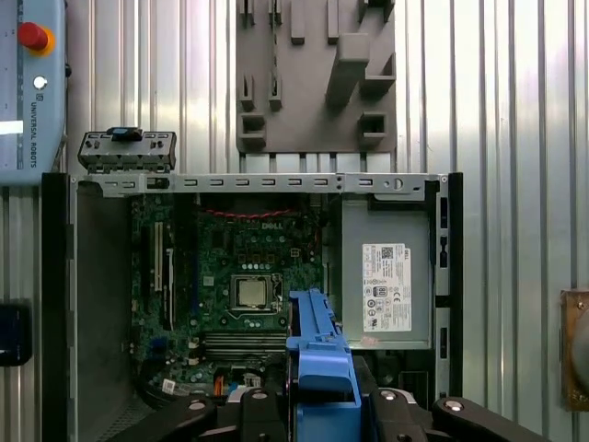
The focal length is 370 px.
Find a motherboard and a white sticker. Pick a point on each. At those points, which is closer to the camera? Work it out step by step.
Motherboard: pixel (240, 277), depth ~ 45.7 cm
White sticker: pixel (386, 286), depth ~ 32.0 cm
Compare the depths: 32.0 < 45.7
Closer: white sticker
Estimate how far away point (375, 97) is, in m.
0.47
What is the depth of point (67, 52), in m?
0.48
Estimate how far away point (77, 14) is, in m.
0.48
